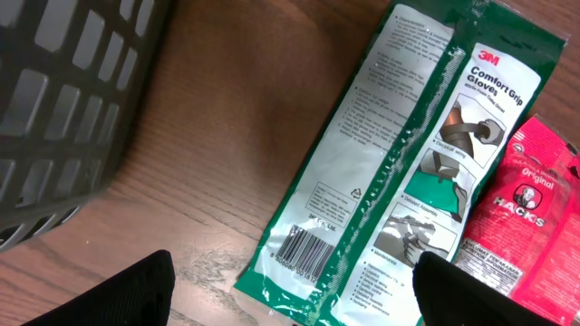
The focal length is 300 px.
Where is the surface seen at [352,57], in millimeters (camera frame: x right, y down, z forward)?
(51, -88, 236)

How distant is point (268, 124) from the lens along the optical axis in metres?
0.234

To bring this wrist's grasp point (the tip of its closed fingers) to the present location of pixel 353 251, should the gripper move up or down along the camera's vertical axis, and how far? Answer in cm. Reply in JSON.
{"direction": "down", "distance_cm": 3.0}

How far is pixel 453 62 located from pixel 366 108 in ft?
0.244

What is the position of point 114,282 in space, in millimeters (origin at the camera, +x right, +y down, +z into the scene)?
(-43, 28, 71)

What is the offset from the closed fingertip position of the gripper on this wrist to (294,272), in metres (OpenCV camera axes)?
(0.005, 0.046, 0.127)

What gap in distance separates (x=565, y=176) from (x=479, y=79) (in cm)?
9.9

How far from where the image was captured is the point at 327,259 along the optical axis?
0.222 meters

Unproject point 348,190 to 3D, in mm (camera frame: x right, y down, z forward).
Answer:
(45, 19, 224)

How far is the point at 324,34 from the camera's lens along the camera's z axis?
23.6 cm

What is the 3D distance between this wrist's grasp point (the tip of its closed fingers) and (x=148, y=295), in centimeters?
4.1

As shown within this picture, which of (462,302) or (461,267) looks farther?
(461,267)

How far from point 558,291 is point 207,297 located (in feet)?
0.853

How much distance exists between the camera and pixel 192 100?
23.1 centimetres

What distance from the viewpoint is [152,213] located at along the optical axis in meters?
0.230

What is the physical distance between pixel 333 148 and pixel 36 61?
0.575ft

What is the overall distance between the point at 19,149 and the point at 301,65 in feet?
0.597

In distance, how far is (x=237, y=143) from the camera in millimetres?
233

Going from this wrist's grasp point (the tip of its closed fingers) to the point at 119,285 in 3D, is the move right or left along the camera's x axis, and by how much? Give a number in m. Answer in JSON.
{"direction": "left", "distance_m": 0.040}

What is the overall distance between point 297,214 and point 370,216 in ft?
0.179

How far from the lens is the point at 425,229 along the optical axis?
21.9 cm

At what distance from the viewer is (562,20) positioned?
0.248m

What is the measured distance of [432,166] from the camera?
8.64 inches

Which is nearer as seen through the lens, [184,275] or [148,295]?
[148,295]
